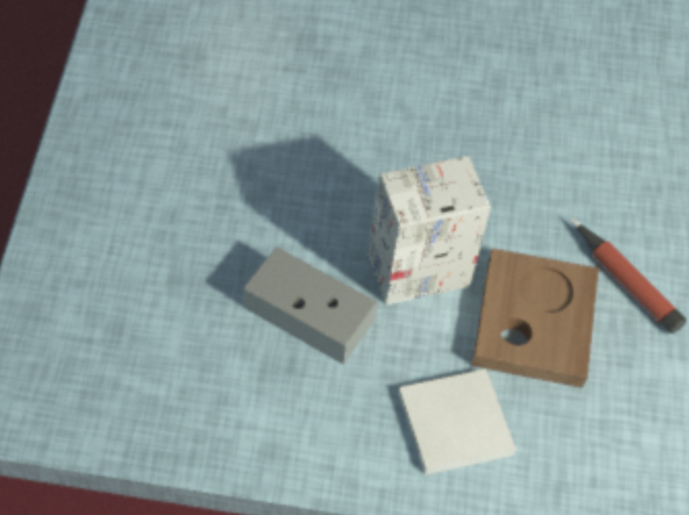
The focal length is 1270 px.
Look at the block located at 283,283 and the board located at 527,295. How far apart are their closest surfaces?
6.7 cm
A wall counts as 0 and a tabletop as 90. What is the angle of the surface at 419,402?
89°
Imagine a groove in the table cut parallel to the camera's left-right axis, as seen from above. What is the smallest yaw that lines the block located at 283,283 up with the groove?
31°
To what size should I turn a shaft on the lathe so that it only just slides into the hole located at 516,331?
2.1 cm
